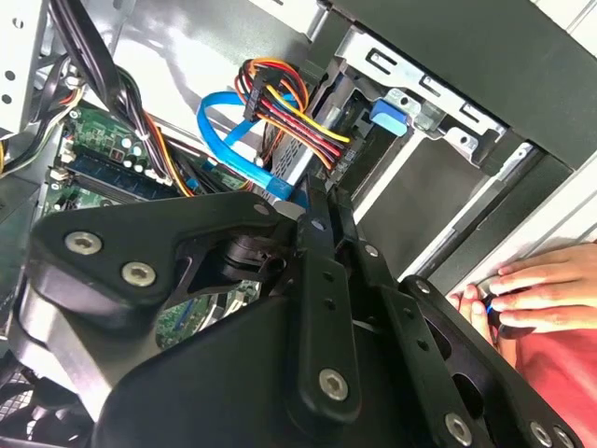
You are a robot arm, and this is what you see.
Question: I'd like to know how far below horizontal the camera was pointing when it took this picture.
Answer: 58°

